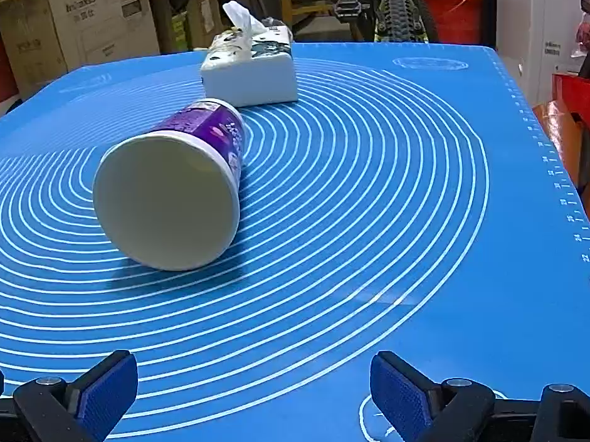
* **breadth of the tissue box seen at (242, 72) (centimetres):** 8.7
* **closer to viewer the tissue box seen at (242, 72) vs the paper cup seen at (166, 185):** paper cup
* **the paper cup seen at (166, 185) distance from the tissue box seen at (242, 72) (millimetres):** 231
